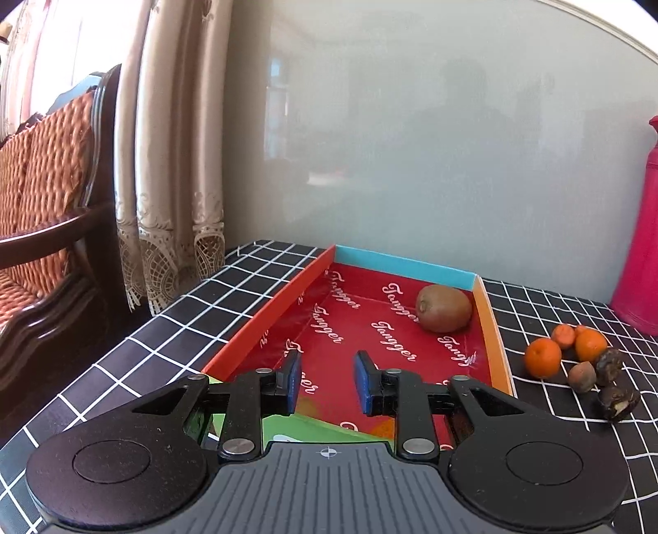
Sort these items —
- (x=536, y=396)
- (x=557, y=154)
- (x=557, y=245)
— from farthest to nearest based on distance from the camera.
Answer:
1. (x=557, y=245)
2. (x=557, y=154)
3. (x=536, y=396)

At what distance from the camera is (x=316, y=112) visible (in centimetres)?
47.5

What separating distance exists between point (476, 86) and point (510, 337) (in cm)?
38.9

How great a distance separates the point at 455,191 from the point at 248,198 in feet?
1.257

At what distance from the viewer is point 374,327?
30.6cm

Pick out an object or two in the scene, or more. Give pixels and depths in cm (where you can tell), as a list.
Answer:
- orange cushion (37,197)
- curtain (173,164): 46.1 cm
- red-lined box (263,333): 21.5 cm
- brown kiwi (443,308): 28.2 cm

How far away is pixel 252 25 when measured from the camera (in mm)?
426

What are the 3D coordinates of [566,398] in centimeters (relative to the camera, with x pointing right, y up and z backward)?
(22.5, -10.9, -21.1)

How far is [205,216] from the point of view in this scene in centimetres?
51.3

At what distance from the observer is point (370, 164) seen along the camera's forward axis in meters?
0.486

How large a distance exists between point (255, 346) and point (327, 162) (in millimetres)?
397

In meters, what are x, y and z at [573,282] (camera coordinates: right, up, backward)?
(0.458, 0.003, -0.440)

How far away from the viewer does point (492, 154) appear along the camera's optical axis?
418mm

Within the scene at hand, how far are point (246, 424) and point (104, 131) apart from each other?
0.675 metres

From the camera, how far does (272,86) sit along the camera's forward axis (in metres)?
0.473

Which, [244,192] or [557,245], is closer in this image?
[557,245]

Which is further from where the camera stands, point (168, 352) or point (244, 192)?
point (244, 192)

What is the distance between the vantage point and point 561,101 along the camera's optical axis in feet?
1.098
